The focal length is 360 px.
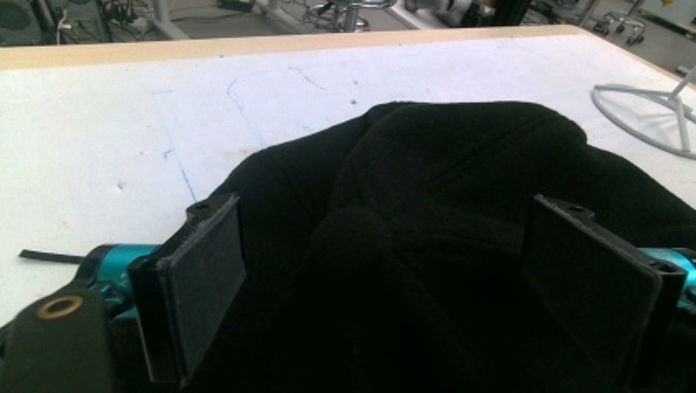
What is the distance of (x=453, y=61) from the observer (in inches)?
15.63

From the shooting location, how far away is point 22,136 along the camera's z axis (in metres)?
0.201

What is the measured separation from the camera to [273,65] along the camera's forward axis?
0.313m

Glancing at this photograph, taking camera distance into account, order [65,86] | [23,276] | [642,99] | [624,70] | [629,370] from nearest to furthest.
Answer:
[629,370]
[23,276]
[65,86]
[642,99]
[624,70]

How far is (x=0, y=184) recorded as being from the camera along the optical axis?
177 mm

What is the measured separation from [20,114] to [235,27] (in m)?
1.715

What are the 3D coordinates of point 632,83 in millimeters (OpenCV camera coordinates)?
(373, -149, 468)

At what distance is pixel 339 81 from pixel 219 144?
13.3 cm

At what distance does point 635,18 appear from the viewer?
343.0 centimetres

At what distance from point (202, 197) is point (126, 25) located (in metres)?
1.676

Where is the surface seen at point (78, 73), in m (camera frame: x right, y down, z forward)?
(-0.191, -0.087, 0.252)

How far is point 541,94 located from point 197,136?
347mm

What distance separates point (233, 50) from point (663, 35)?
191.81 inches

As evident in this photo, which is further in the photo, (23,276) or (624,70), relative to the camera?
(624,70)

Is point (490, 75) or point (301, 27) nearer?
point (490, 75)

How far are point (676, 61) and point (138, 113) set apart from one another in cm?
413.3

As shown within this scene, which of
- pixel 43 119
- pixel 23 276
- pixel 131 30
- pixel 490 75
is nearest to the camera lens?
pixel 23 276

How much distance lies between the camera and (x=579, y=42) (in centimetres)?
55.6

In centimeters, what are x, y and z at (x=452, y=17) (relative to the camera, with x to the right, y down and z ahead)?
(66.2, -114.0, 227.2)

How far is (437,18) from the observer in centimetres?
234.6

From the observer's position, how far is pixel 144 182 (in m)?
0.196

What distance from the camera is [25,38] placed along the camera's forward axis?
103.1 centimetres
